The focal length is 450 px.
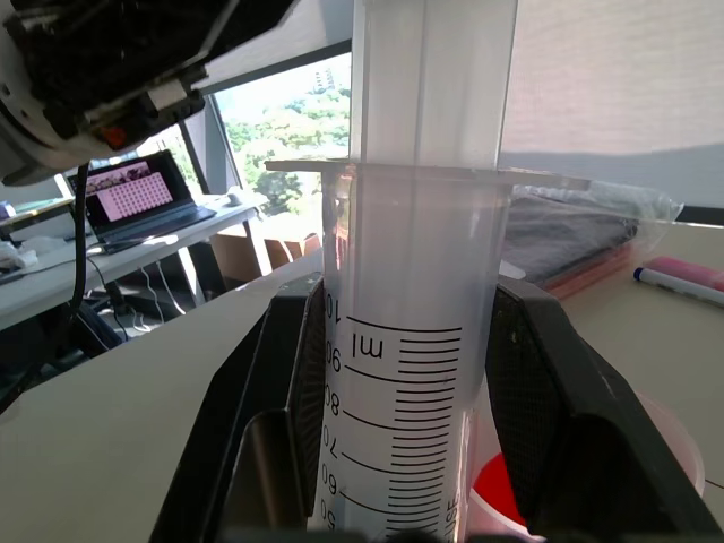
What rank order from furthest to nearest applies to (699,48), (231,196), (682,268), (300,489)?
(231,196) → (699,48) → (682,268) → (300,489)

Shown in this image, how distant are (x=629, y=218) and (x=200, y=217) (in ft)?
3.718

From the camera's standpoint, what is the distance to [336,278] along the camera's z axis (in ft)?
0.278

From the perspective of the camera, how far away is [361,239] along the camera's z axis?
0.079 m

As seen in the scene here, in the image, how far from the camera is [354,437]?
8.8 centimetres

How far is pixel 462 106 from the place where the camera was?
2.96 inches

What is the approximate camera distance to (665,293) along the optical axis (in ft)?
1.470

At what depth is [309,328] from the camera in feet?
0.251

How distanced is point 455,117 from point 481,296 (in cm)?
3.2

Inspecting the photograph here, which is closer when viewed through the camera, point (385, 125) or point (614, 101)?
point (385, 125)

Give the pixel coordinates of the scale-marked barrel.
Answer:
(410, 385)

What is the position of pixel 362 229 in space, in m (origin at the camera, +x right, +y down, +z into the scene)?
(0.001, -0.007, 0.079)

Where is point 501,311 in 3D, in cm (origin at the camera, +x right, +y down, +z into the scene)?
(2.8, 0.8, 8.5)

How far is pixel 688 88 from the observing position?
65.7 cm

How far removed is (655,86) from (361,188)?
2.667ft

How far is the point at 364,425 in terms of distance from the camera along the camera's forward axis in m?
0.086

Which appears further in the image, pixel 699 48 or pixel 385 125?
pixel 699 48
